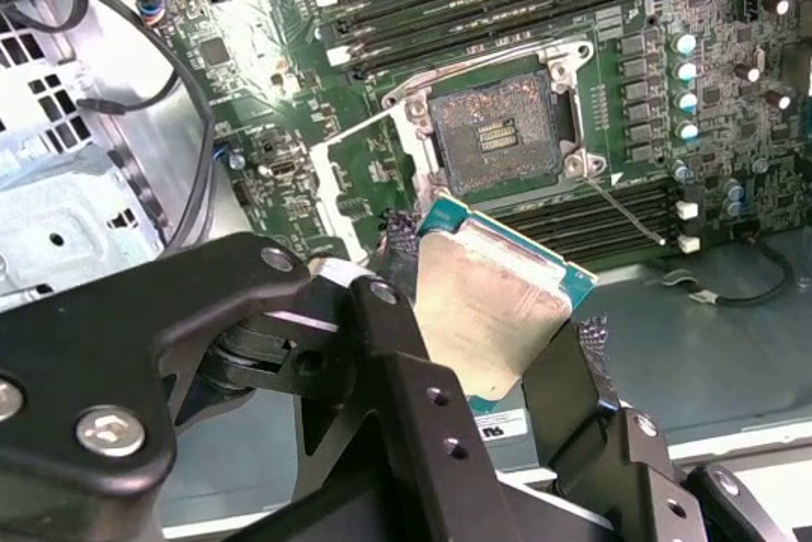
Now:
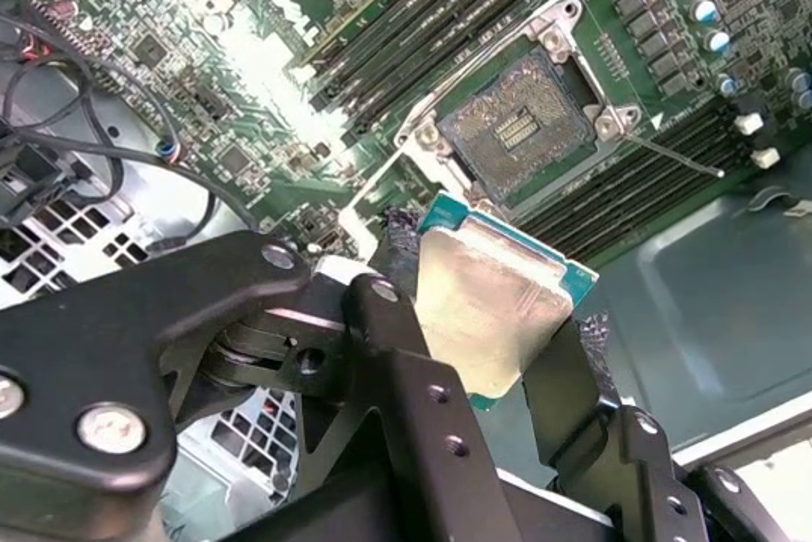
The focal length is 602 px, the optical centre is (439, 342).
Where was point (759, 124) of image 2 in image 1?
[695, 214]
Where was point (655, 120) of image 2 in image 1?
[614, 177]
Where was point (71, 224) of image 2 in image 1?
[1, 40]
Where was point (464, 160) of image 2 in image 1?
[439, 144]
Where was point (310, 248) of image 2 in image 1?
[260, 172]
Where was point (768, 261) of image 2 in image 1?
[666, 330]
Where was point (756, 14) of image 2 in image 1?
[723, 122]
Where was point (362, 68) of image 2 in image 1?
[380, 19]
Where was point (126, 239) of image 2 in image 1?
[57, 82]
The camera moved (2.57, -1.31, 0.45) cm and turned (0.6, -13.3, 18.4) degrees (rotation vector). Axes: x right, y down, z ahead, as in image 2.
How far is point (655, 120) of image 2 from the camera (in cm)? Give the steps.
Same point in image 1: (614, 177)
Lens distortion: small
Corrected for the turn = (614, 177) rotated by (-0.6, 13.3, -18.4) degrees = (707, 95)
Shift in x = 707 - 655 = 52 px
Pixels from centre = 707 - 439 = 268 px
Depth = (focal length * move right - pixels from centre * move ahead) / shift = (602 * 2.57 - 268 * 0.45) / 52 = (1547.14 - 120.6) / 52 = 1426.54 / 52 = 27.4 cm
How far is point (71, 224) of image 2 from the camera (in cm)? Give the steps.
Same point in image 1: (1, 40)
Lens distortion: small
Corrected for the turn = (1, 40) rotated by (-0.6, 13.3, -18.4) degrees = (128, 200)
Shift in x = 128 - 71 = 57 px
Pixels from centre = 128 - 439 = -311 px
Depth = (focal length * move right - pixels from centre * move ahead) / shift = (602 * 2.57 - (-311) * 0.45) / 57 = (1547.14 - (-139.95)) / 57 = 1687.09 / 57 = 29.6 cm
